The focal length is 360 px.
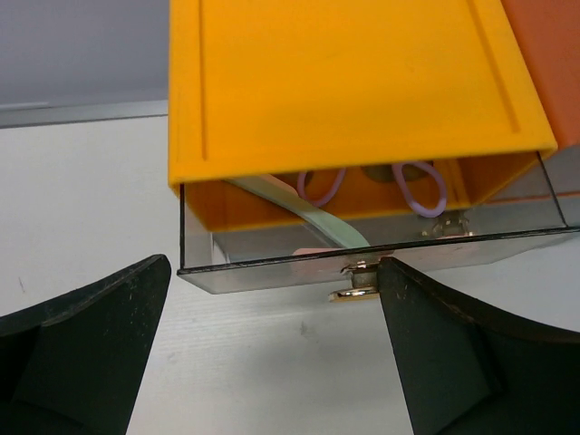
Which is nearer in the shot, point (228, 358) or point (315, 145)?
point (315, 145)

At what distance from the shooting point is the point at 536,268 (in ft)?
1.190

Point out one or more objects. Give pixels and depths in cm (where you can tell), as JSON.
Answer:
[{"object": "mint stick", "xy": [317, 217], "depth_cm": 20.0}, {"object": "gold knob", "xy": [358, 282]}]

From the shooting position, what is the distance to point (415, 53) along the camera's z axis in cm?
16.3

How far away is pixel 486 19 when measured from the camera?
167mm

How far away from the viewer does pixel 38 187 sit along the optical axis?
15.59 inches

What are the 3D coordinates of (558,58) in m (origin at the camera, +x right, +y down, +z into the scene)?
(0.124, -0.075, 0.159)

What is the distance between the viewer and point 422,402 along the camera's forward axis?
102 mm

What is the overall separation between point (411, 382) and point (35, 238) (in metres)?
0.410

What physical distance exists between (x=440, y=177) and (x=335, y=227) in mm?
74

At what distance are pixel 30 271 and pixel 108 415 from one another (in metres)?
0.343

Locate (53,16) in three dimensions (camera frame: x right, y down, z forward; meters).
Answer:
(-0.217, -0.192, 0.326)

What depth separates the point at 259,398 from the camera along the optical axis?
0.328m

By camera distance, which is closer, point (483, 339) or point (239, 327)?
point (483, 339)

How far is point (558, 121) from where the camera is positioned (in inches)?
5.92

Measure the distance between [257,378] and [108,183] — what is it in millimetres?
266

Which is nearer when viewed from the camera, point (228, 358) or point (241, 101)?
point (241, 101)

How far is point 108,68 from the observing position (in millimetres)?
390
